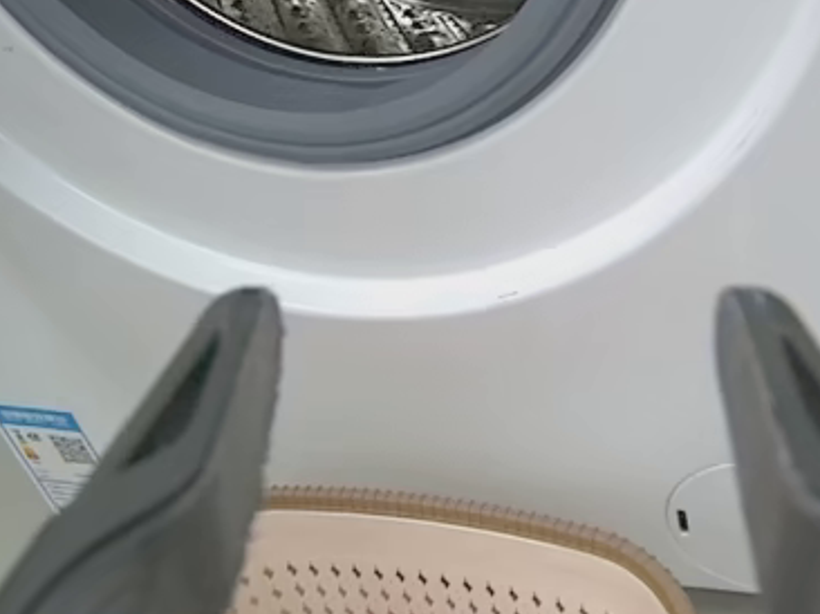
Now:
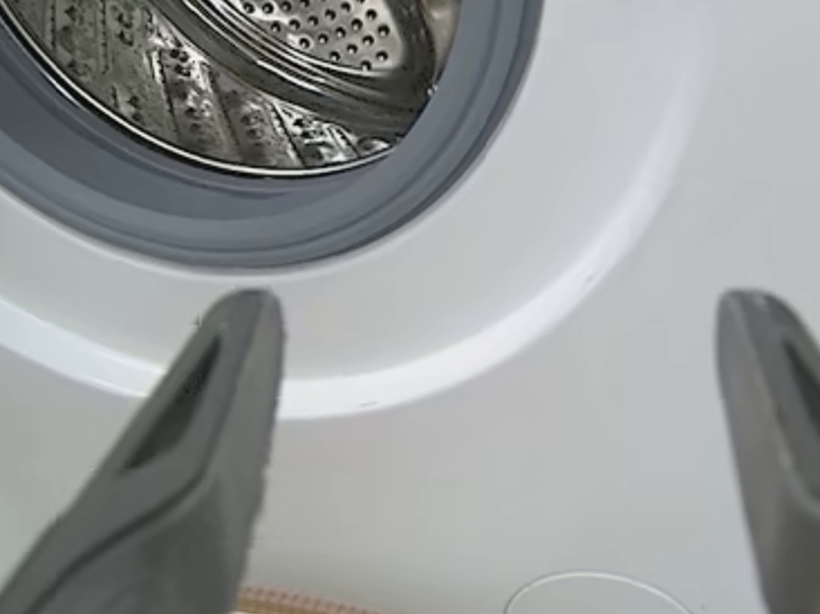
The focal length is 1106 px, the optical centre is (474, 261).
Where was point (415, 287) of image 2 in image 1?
[548, 169]
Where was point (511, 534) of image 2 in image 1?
[668, 426]
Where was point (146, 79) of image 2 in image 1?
out of view
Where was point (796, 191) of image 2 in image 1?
out of view
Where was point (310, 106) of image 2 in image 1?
out of view
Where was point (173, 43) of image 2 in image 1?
out of view
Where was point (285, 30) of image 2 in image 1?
out of view
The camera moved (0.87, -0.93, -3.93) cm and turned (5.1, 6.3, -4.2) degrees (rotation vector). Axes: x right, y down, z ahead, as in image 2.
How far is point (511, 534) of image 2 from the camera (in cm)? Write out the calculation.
Same point in image 1: (668, 426)
Lens distortion: small
Without the rotation = (668, 426) rotated by (-5.1, -6.3, 4.2) degrees = (531, 535)
Parallax in x = 531 - 511 = 20 px
Pixels from centre = 531 - 474 = 57 px
Depth = (focal length * move right - pixels from centre * move ahead) / parallax = (1106 * 0.87 - 57 * (-3.93)) / 20 = (962.22 - (-224.01)) / 20 = 1186.23 / 20 = 59.3 cm
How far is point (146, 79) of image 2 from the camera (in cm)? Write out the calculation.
Same point in image 1: out of view, so can't triangulate
Depth by eye ~ 79.2 cm
